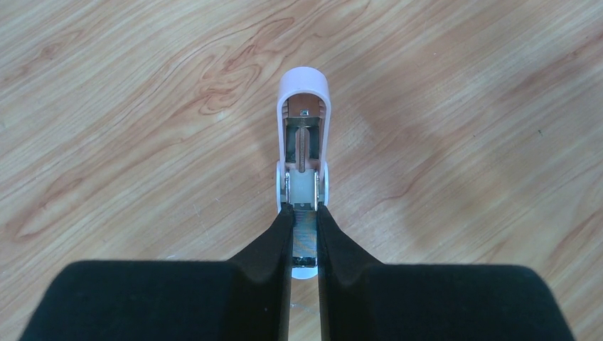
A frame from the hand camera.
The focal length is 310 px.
hey which is further back, the spot at x=579, y=159 or the pale pink stapler at x=304, y=85

The spot at x=579, y=159.

Tell me how far into the scene the spot at x=199, y=94 sits, measured from the camera.

18.6 centimetres.

Work out how far the spot at x=199, y=94 is from the spot at x=537, y=269.

23.3 centimetres.

For the log: distance between the pale pink stapler at x=304, y=85 and the spot at x=397, y=62?

10.2 centimetres.

how far is it the spot at x=507, y=132 to the spot at x=89, y=99

25.9 centimetres.

how far is the spot at x=579, y=159 from the spot at x=519, y=136 in real life

4.1 centimetres.

